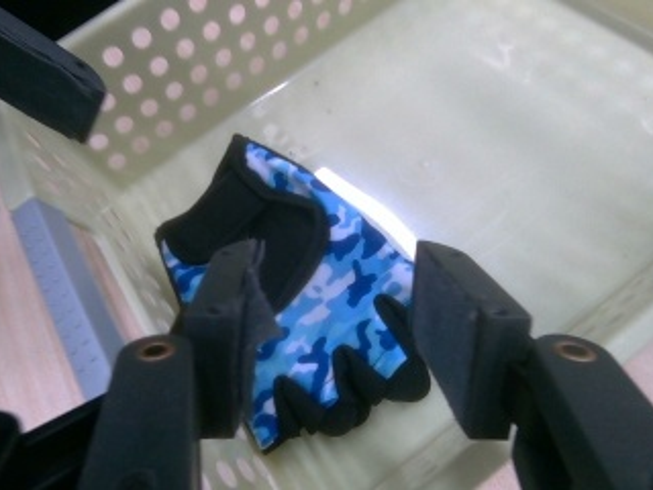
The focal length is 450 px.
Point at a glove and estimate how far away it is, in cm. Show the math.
Position in the image: (341, 362)
Edge pixels: (227, 155), (366, 414)
Span in pixels = sqrt((366 - 227)^2 + (414 - 155)^2) = 294 px
Real span: about 11.9 cm
Depth = focal length * real span / span in pixels = 450 * 11.9 / 294 = 18.2 cm
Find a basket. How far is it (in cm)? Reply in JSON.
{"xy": [519, 119], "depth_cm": 21.4}
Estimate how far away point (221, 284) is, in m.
0.086
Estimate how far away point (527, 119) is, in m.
0.214
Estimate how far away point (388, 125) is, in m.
0.228
